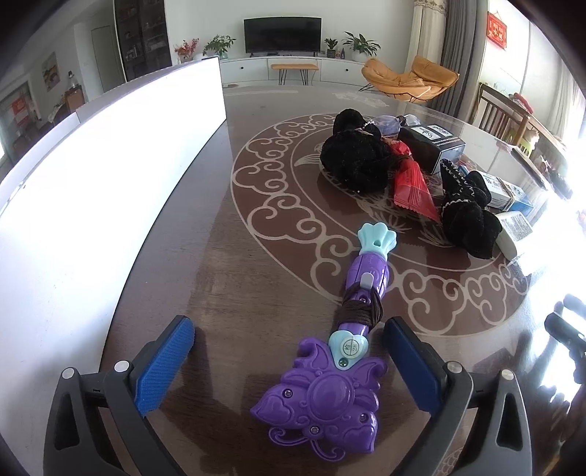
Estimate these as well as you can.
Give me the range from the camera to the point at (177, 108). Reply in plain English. The camera sees the point at (177, 108) at a depth of 15.3 centimeters.
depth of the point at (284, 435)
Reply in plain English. In camera coordinates, the point at (284, 435) has a depth of 7.6 centimeters.
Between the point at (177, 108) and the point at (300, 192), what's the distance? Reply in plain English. The Euclidean distance from the point at (177, 108) to the point at (300, 192) measures 13.8 centimeters.
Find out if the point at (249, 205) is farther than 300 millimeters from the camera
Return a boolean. false
